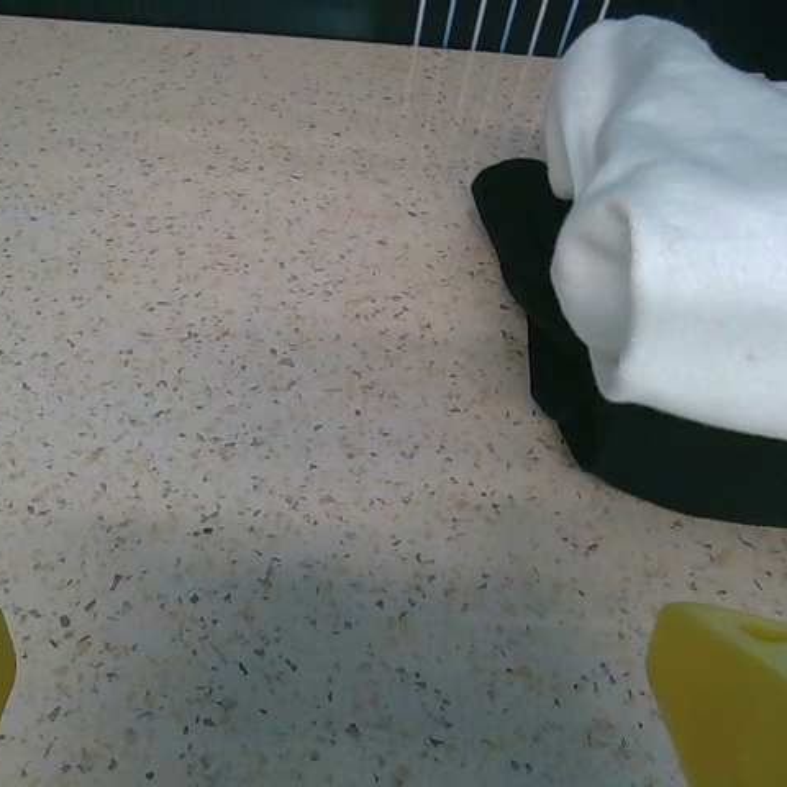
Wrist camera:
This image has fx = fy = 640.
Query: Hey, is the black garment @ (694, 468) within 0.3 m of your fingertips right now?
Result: Yes.
